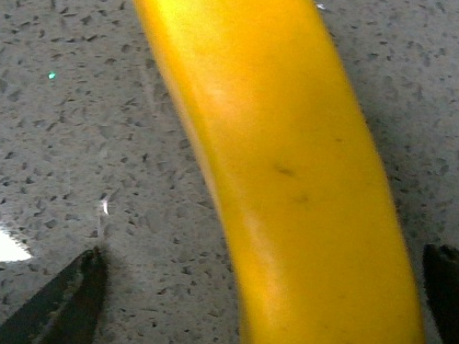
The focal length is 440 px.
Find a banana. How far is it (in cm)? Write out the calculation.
Pixel: (244, 60)
Edge pixels: (203, 176), (369, 134)
Apparent span = sqrt((369 - 203)^2 + (176 - 134)^2) = 171 px
Actual span ≈ 3.3 cm
Depth = focal length * actual span / apparent span = 440 * 3.3 / 171 = 8.5 cm
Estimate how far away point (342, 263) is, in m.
0.078
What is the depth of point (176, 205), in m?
0.111
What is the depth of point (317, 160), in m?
0.079
